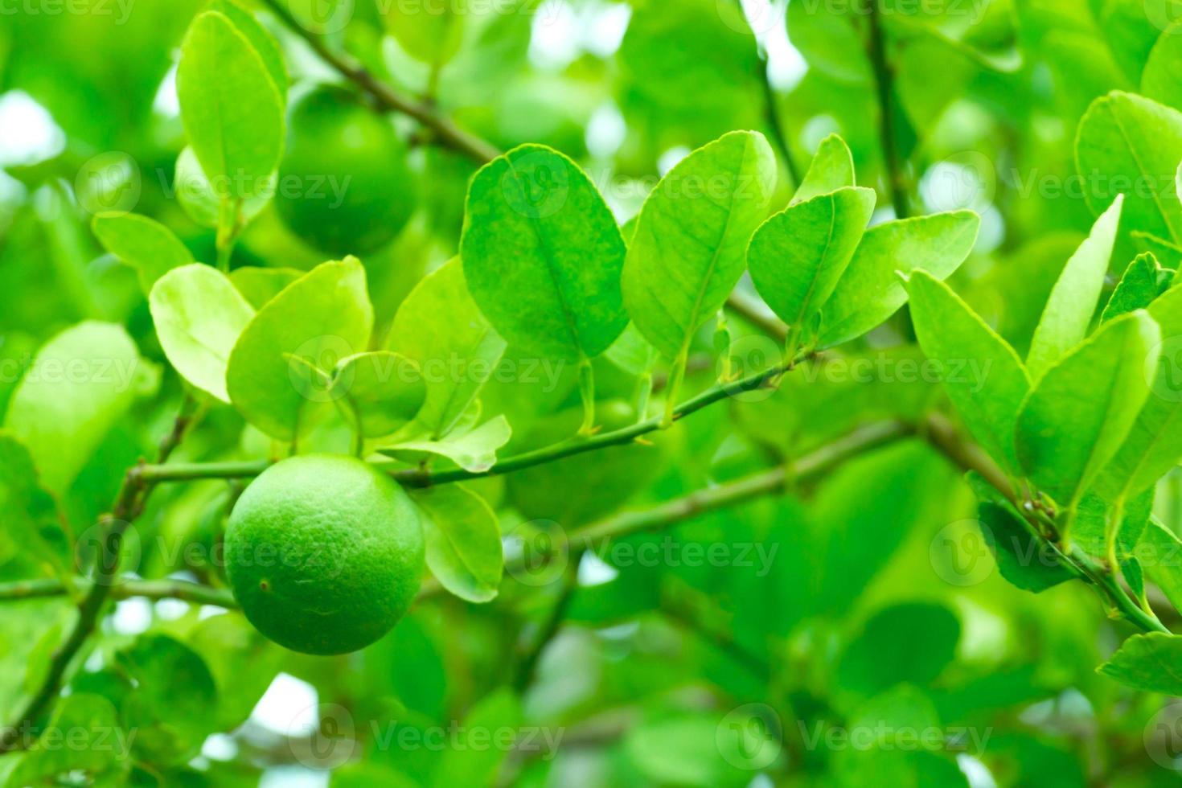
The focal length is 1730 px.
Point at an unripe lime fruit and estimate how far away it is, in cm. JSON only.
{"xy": [323, 554], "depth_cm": 36.7}
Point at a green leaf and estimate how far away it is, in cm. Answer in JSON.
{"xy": [696, 238], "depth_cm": 36.5}
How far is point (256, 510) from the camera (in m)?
0.370
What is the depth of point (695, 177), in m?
0.358
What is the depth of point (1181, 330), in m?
0.341
